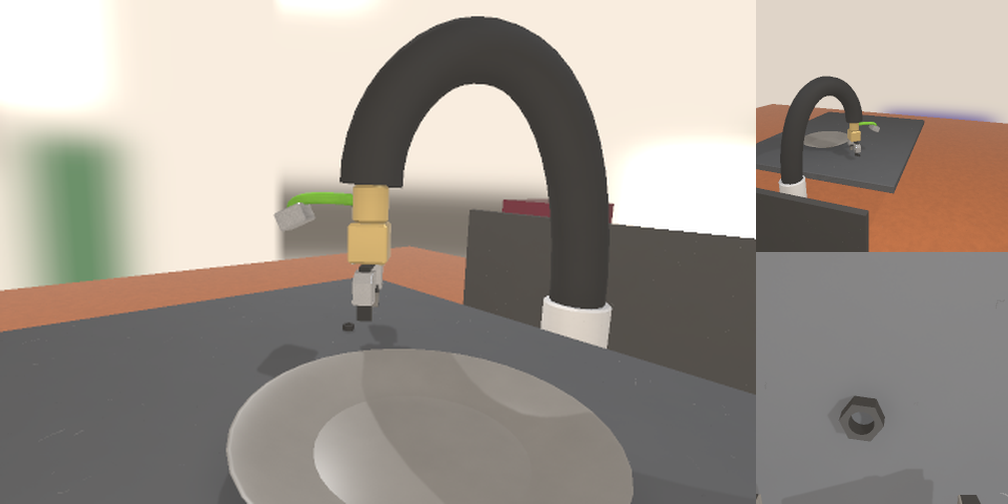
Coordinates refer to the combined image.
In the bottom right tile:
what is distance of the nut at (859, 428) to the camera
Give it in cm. About 13.8 centimetres
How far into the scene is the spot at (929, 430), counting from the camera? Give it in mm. About 140 millimetres
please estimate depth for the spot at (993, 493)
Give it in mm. About 149 millimetres
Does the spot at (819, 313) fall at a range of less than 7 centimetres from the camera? No
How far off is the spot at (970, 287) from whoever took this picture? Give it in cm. About 12.1 centimetres
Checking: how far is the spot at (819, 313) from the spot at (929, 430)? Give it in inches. About 2.1 inches
